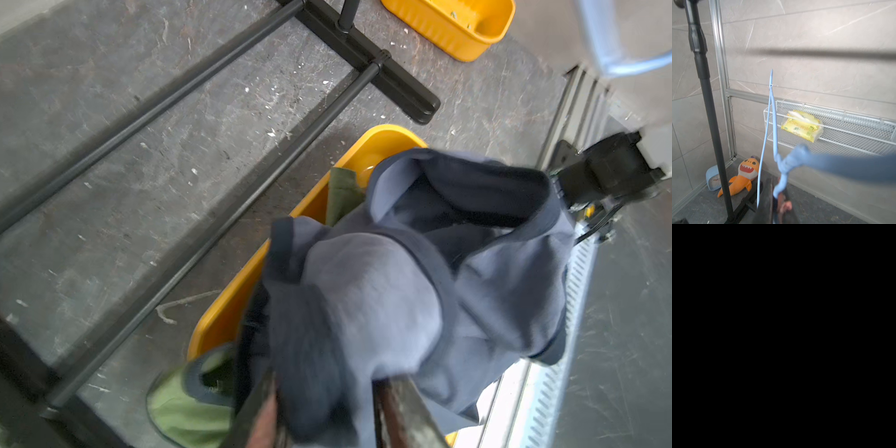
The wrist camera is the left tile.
In order to align with the olive tank tops seen at column 192, row 406, should the arm translate left or right?
left

How much do the fingers need to go left or right to get in line with the large yellow bin seen at column 228, row 303? [inches]
3.9 to the left

